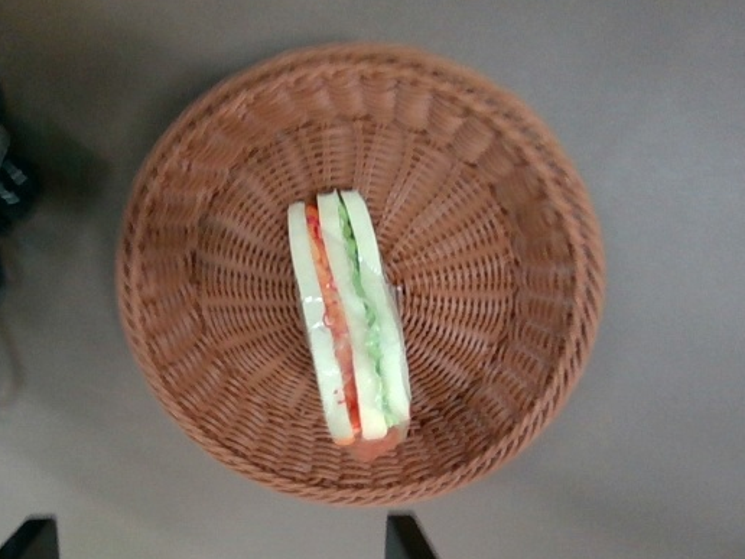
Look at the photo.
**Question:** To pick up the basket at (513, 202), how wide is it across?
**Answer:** About 0.29 m.

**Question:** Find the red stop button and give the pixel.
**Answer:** I don't see a red stop button.

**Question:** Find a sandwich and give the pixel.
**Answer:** (351, 318)

